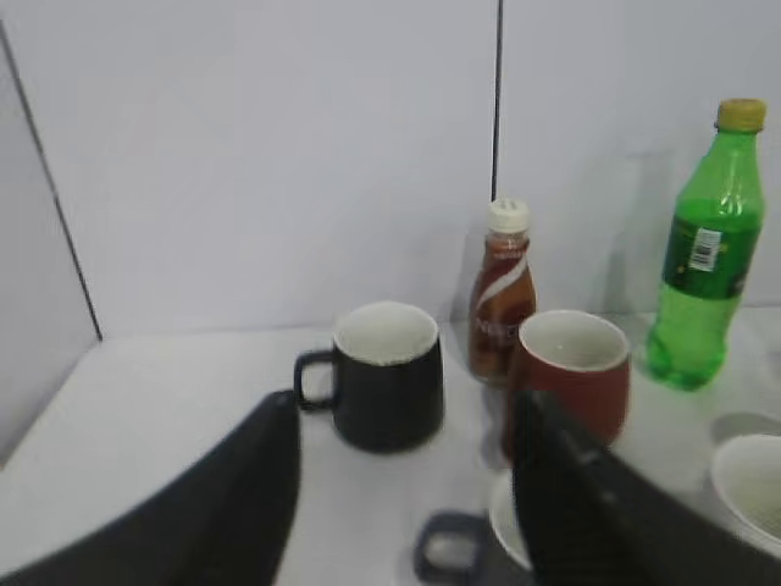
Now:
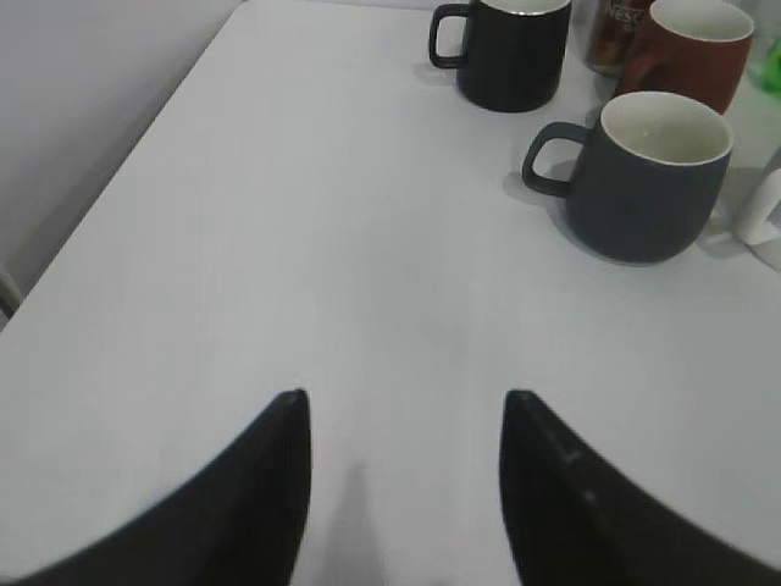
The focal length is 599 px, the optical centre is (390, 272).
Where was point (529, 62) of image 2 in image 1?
[405, 404]
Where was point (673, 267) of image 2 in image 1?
out of view
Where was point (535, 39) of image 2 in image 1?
[406, 382]
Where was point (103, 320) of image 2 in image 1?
out of view
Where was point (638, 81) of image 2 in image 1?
hidden
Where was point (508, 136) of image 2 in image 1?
[396, 486]
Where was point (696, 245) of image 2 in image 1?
out of view
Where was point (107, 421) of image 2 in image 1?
out of view
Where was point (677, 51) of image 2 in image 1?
[557, 382]
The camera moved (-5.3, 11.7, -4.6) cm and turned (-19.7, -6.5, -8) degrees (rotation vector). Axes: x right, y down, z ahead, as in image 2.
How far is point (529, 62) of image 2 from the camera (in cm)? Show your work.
Same point in image 1: (405, 404)
Lens distortion: small
Corrected for the turn = (405, 404) rotated by (19.7, 6.5, 8) degrees = (469, 202)
Shift in y = 202 - 62 = 140 px
Pixels from centre = 202 - 272 = -70 px
Depth = (focal length * move down - pixels from centre * move ahead) / shift = (599 * 11.7 - (-70) * (-4.6)) / 140 = (7008.3 - 322) / 140 = 6686.3 / 140 = 47.8 cm
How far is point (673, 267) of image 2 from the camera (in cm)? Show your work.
Same point in image 1: out of view, so can't triangulate
Depth: about 39.6 cm
